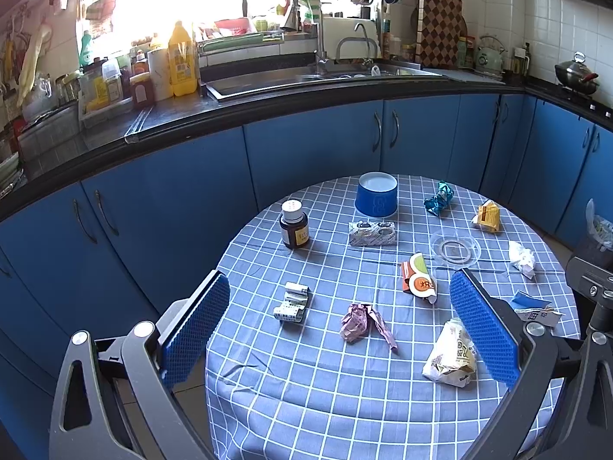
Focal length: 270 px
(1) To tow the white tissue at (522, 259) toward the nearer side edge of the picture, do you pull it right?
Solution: yes
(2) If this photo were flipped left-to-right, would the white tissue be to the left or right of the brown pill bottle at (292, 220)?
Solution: left
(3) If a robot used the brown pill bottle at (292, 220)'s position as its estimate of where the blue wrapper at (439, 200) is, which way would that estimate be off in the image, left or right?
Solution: left
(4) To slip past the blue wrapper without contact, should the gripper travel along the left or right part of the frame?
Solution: left
